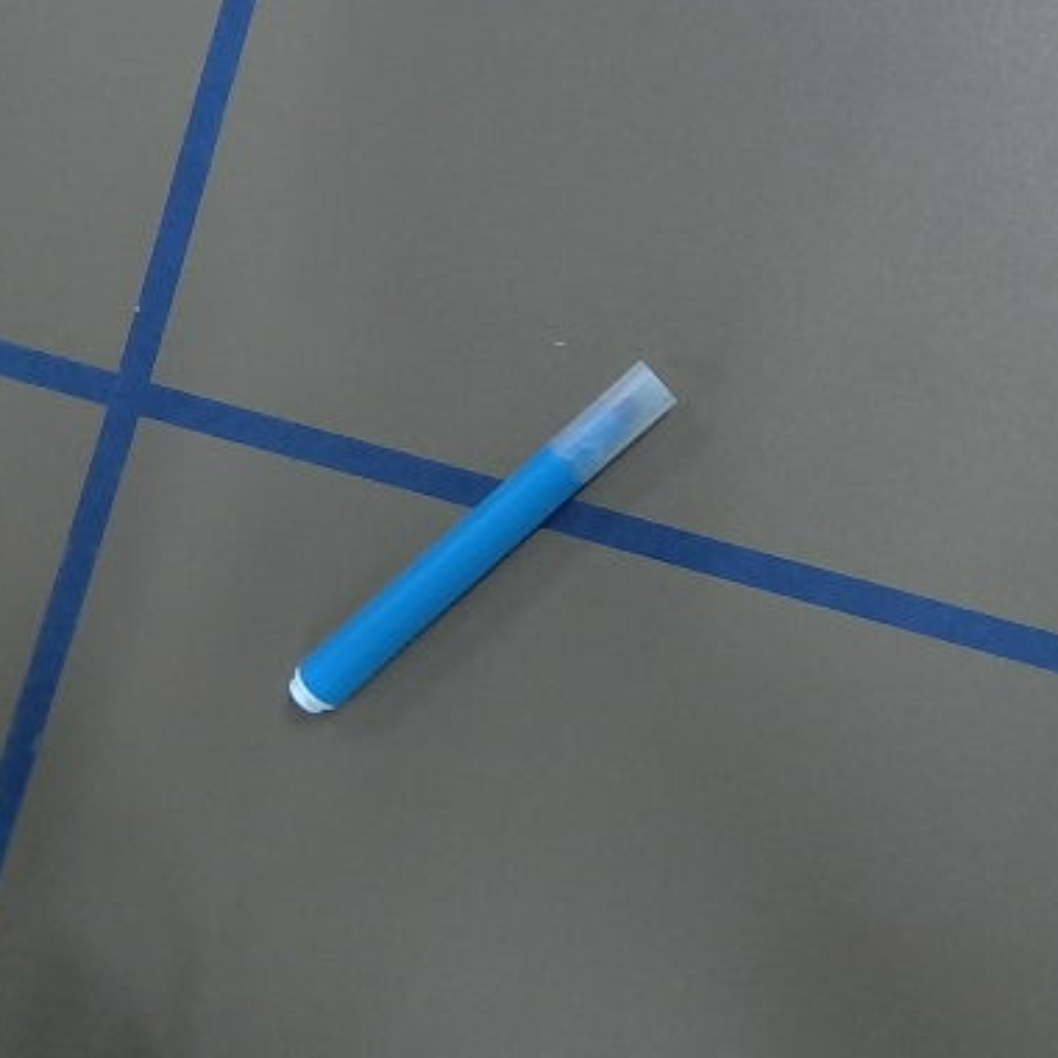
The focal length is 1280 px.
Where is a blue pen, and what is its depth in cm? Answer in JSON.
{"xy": [636, 402], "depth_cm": 35.2}
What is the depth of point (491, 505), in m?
0.351
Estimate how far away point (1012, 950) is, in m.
0.341
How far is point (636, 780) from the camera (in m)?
0.352
